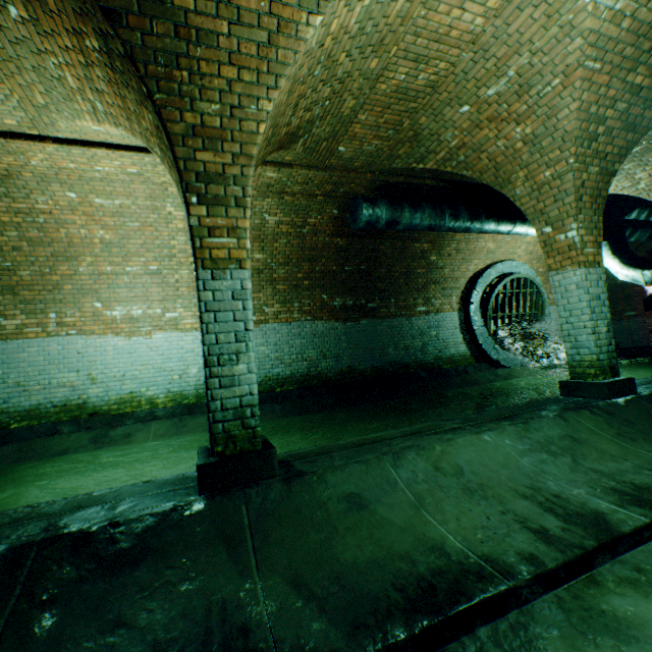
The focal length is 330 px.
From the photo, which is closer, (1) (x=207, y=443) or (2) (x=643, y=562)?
(2) (x=643, y=562)

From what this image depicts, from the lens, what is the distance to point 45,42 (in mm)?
3033

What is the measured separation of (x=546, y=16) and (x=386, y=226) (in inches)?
141

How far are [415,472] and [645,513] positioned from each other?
1.55m

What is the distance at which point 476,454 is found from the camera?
3.08 meters

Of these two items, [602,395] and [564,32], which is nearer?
[564,32]

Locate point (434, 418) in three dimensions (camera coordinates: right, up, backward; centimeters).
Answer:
(214, -182, -643)

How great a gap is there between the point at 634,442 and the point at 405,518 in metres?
2.82

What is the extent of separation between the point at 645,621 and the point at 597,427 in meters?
2.54

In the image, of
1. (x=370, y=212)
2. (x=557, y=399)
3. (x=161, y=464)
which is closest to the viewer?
(x=557, y=399)

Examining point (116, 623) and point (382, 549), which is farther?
point (382, 549)

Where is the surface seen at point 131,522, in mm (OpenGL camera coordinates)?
(-1320, -1334, -2217)

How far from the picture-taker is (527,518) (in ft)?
7.64

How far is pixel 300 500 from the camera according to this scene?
8.13 feet

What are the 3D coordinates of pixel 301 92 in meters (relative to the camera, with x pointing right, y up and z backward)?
(-0.27, 2.51, -3.50)

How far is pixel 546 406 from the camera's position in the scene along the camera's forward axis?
4.27 metres

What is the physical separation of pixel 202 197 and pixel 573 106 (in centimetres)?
451

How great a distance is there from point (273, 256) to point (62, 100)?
449cm

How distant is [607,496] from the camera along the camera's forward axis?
8.25 ft

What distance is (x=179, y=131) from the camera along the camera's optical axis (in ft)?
8.84

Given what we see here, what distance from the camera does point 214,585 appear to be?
1.88 m

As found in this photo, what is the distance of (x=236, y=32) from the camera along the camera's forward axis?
2.58 meters

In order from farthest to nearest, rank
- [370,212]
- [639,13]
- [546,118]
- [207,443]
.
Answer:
[370,212]
[207,443]
[546,118]
[639,13]
